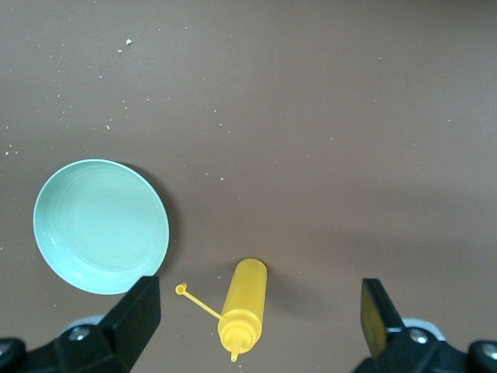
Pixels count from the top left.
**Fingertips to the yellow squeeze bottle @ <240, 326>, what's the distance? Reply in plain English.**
Something like 229 millimetres.

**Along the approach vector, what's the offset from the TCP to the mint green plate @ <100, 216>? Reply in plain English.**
Approximately 338 millimetres.

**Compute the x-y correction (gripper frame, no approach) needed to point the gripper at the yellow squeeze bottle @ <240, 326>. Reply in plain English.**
It's 36 millimetres left and 135 millimetres down.

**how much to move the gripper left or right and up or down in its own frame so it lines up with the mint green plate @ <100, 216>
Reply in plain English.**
Move the gripper 262 millimetres left and 62 millimetres down.

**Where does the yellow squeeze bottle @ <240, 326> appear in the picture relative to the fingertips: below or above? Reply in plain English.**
The yellow squeeze bottle @ <240, 326> appears below the fingertips in the picture.

